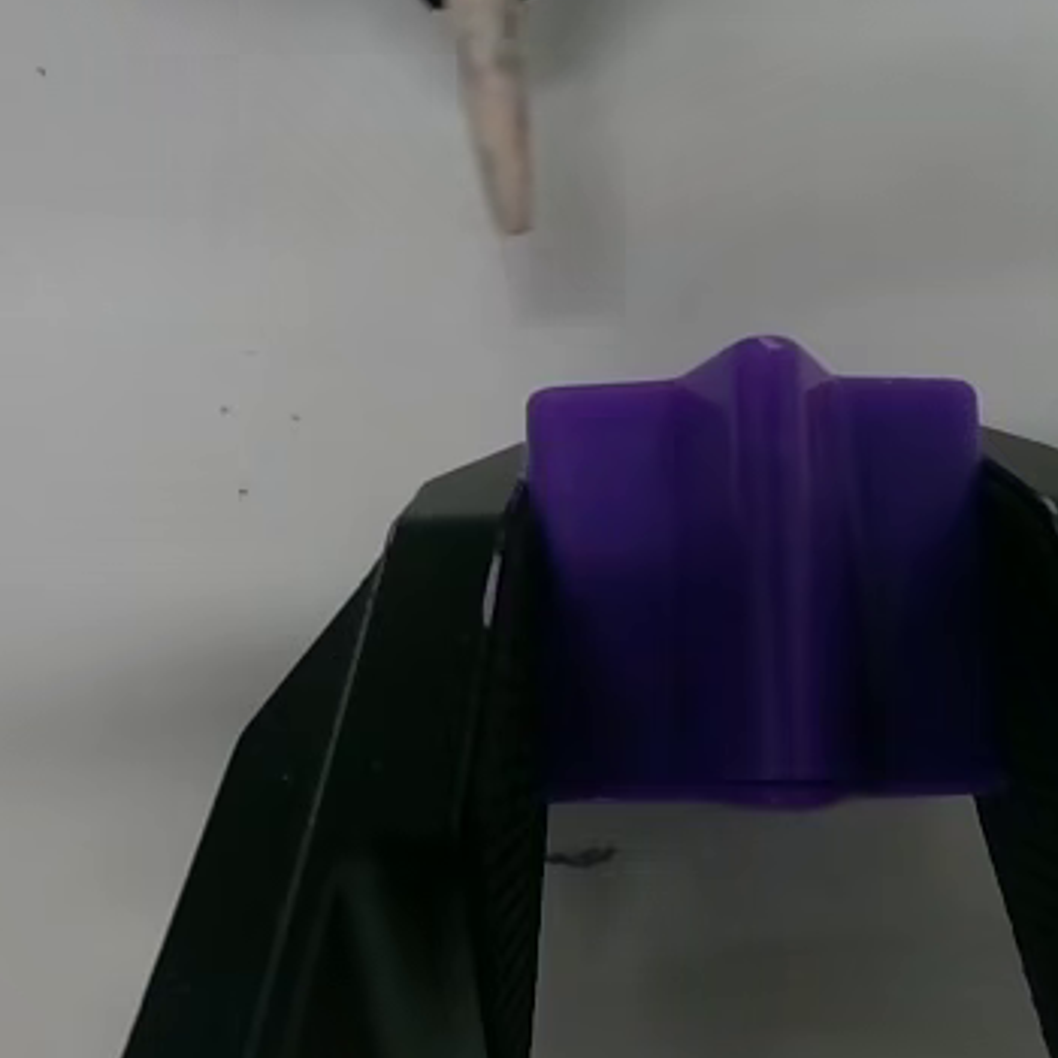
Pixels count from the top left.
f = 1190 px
Edge to edge, the purple block spans 2.8 cm.
By my estimate, the purple block is 7.4 cm from the camera.
